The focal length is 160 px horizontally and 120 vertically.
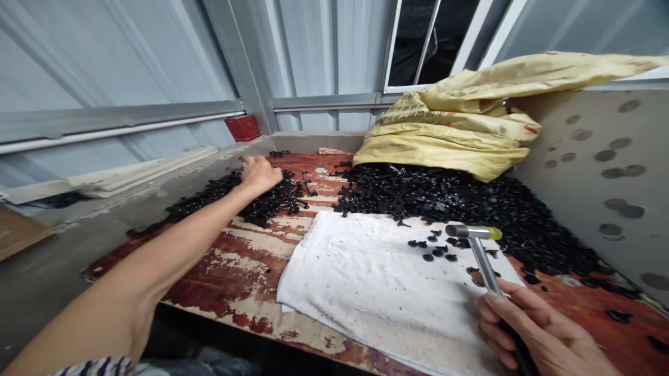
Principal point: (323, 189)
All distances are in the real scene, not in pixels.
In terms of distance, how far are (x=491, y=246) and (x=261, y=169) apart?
1.525 feet

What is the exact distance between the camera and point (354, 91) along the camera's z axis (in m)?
0.725

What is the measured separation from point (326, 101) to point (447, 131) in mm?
604

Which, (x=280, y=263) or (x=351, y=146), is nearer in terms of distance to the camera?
(x=280, y=263)

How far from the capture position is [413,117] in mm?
474

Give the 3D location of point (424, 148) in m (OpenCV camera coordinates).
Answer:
(0.276, -0.148, 0.443)

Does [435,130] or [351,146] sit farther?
[351,146]

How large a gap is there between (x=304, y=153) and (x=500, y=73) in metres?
0.741

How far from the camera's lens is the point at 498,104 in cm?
41.7

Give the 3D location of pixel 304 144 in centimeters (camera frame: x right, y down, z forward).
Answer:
(-9.7, -31.4, 85.4)

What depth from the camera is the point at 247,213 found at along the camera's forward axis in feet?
1.326

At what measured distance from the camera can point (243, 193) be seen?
0.272 meters

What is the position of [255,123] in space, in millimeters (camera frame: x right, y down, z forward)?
(-337, -435, 813)

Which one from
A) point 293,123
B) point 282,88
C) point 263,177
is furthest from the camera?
point 293,123

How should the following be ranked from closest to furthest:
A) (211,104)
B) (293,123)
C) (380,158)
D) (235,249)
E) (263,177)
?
1. (263,177)
2. (235,249)
3. (380,158)
4. (211,104)
5. (293,123)

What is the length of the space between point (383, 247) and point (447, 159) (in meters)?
0.327

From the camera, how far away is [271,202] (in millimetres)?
445

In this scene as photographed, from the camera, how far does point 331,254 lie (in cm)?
30.1

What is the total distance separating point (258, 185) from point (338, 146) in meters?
0.621

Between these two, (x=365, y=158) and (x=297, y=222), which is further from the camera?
(x=365, y=158)

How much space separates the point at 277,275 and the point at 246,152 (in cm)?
63.2

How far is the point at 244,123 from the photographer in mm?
746

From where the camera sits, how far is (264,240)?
361mm
